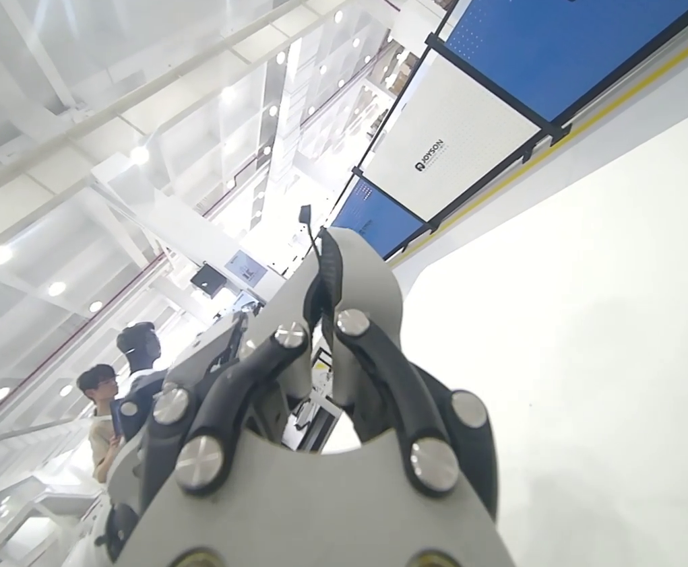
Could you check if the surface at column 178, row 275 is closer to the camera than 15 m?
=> yes
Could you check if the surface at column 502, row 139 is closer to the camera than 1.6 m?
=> no
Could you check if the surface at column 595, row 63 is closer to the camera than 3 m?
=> yes
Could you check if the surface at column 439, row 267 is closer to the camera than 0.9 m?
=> yes
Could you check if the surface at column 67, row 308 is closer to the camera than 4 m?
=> no
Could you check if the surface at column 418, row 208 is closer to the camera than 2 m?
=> no
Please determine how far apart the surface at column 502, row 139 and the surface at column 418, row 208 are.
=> about 1.02 m
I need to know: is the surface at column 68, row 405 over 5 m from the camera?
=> yes
